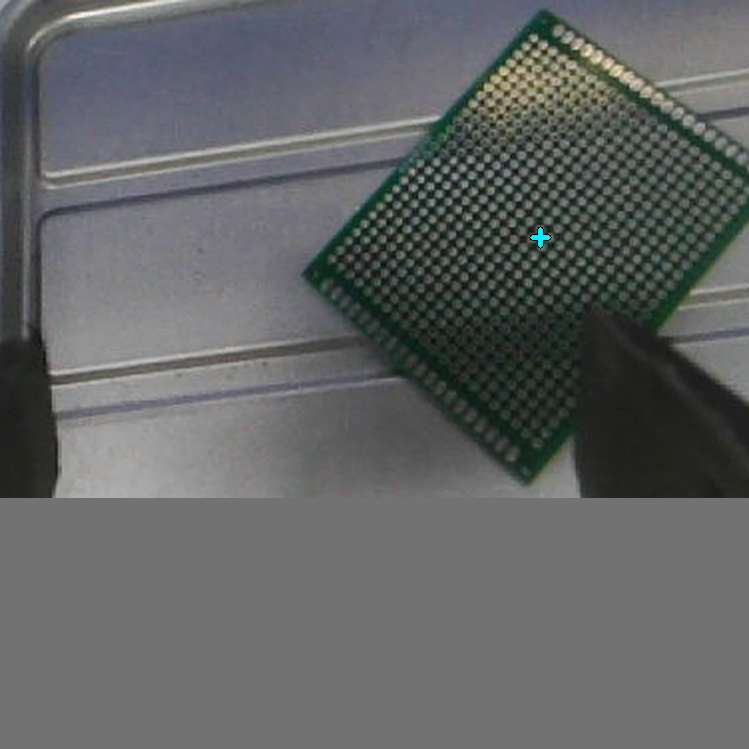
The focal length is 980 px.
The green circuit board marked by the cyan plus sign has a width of 3.2 inches.
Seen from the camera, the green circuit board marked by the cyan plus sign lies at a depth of 8.0 inches.
